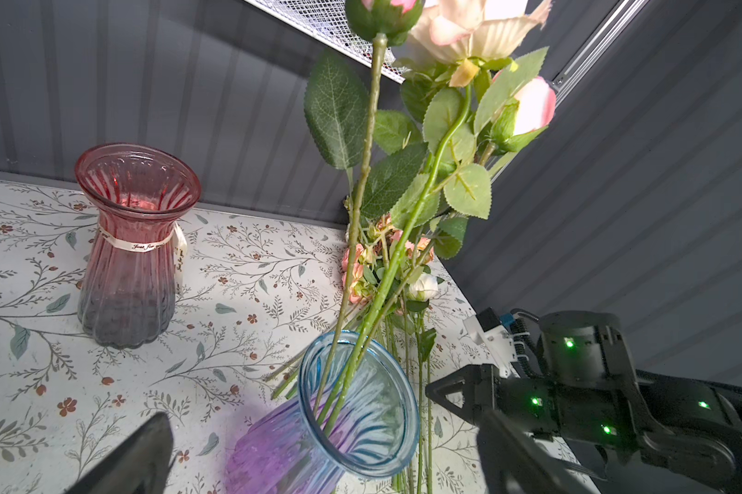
From the fingertips, the distance to the stem at (378,42) comes to 18 centimeters.
Taken left-right from the claw, the red vase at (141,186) is located 19 centimeters left.
The red vase has a depth from the camera of 32 centimeters.
